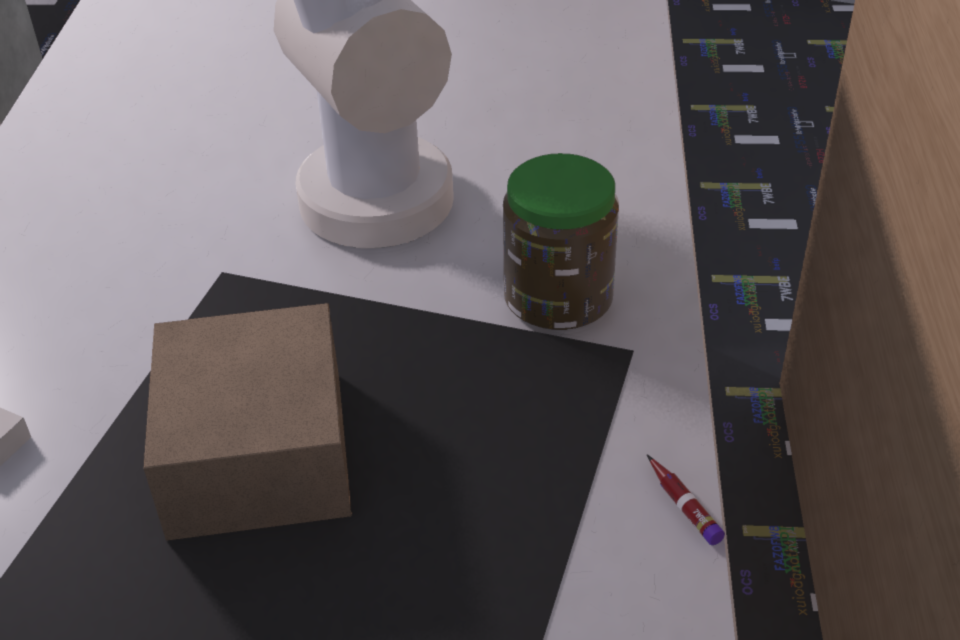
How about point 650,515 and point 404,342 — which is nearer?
point 650,515

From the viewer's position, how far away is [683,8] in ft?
9.37

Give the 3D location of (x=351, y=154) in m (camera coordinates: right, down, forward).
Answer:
(-0.109, -0.140, 1.036)

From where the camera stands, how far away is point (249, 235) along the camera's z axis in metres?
1.09

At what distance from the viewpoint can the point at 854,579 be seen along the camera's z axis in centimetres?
143.3

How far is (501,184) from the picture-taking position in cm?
113.5

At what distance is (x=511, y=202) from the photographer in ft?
3.05

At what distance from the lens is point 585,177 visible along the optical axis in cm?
93.9

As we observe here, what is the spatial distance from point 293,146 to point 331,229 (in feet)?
0.54

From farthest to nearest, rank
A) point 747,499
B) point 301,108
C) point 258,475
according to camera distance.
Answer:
point 747,499
point 301,108
point 258,475

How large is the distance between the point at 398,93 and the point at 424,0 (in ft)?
1.51

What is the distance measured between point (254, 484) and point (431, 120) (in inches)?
20.51

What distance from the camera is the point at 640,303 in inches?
39.62

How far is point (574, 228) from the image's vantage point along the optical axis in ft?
3.00

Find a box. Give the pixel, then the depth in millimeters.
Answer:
[245,422], 811 millimeters

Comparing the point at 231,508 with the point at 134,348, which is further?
the point at 134,348

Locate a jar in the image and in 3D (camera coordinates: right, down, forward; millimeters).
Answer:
(560,241), at (60, -59, 917)

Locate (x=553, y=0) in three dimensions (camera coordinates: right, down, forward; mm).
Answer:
(84, -364, 1398)

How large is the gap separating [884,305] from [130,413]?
816mm
